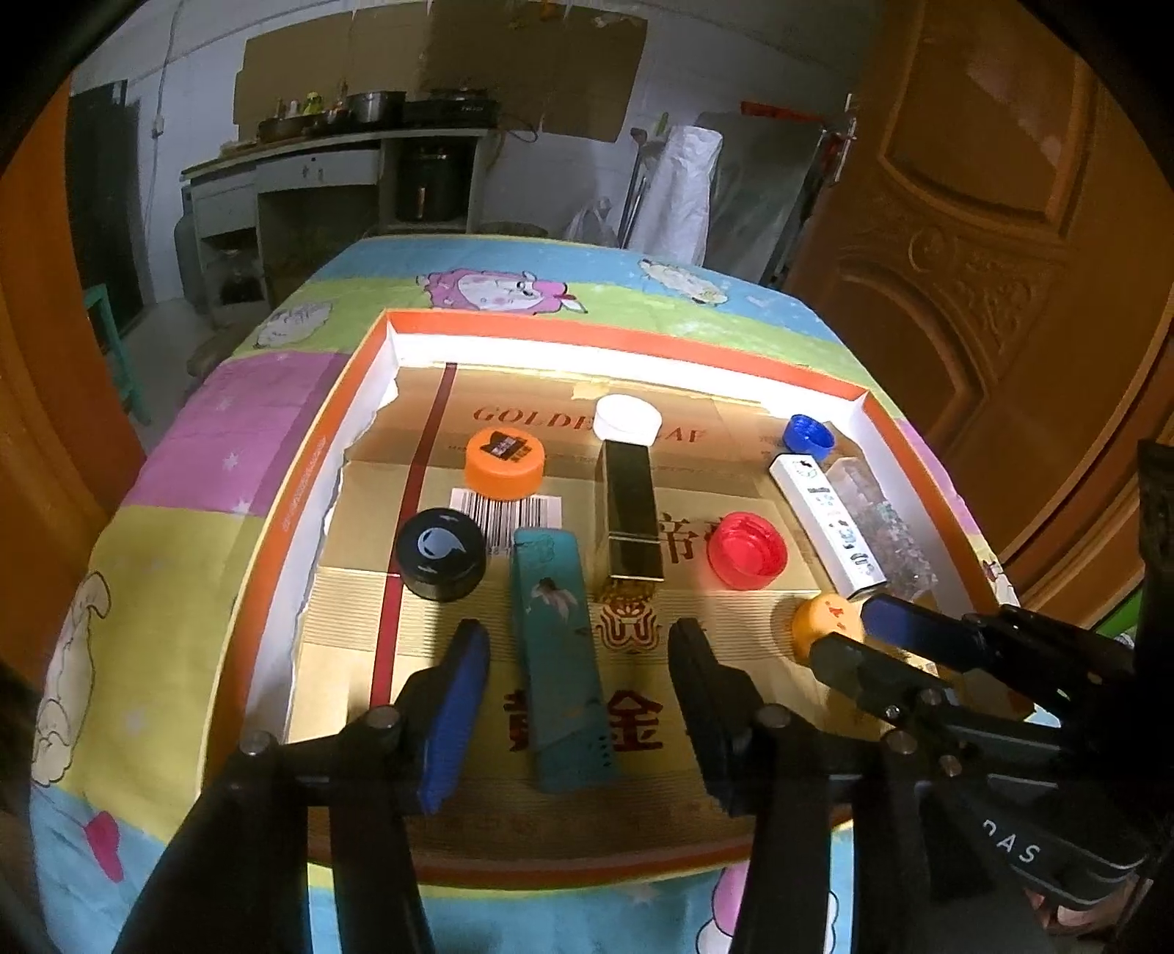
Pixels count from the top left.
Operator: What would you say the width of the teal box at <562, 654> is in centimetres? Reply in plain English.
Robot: Best guess: 2.1 centimeters.
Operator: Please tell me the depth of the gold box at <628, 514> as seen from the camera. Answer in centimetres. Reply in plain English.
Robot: That's 14.9 centimeters.
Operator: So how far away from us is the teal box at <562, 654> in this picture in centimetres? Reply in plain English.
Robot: Around 12.2 centimeters.
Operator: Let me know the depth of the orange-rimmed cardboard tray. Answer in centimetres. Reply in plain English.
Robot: The orange-rimmed cardboard tray sits about 14.7 centimeters away.
